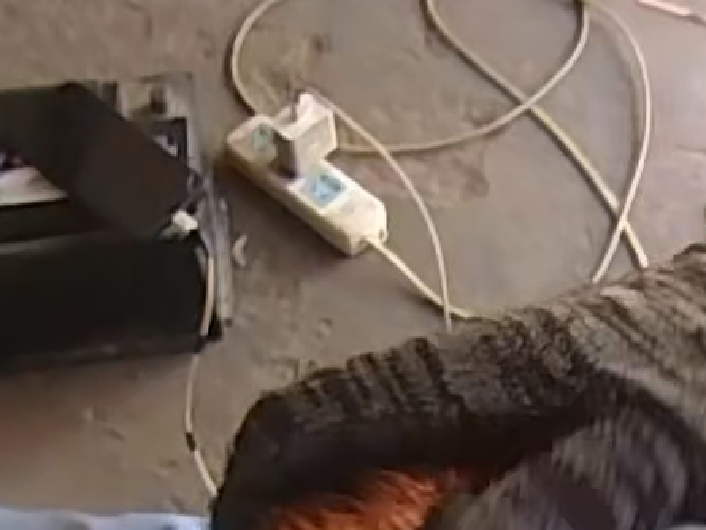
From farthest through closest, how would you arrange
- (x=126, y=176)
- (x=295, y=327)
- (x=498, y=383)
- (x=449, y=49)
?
(x=449, y=49) → (x=295, y=327) → (x=126, y=176) → (x=498, y=383)

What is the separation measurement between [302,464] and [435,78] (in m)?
0.974

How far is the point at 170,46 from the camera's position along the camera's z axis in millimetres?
1238

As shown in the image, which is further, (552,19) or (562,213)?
(552,19)

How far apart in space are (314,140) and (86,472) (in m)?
0.339

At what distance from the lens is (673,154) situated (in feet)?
3.609

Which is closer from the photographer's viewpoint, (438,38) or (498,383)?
(498,383)

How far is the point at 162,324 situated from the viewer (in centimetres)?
100.9

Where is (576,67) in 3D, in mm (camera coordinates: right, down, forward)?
(222, -197, 1157)

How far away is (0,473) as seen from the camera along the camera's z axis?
99.7 cm

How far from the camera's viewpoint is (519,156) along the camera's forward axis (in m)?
1.115

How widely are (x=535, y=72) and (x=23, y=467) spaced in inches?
23.14

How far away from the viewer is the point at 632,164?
3.572 feet

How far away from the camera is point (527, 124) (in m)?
1.132

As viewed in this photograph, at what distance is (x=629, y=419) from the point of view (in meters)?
0.210

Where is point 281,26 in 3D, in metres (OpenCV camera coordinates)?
(-0.071, -0.245, 1.232)

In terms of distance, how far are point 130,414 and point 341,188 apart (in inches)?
10.52

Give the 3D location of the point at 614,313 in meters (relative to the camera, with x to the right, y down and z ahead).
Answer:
(0.052, 0.010, 0.231)

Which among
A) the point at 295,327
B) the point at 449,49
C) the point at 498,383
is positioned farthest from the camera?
the point at 449,49

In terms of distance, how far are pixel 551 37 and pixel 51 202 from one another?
53.3 centimetres

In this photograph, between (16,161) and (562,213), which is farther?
(562,213)

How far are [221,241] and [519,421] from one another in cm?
86.7

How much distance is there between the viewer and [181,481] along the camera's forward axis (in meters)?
0.970
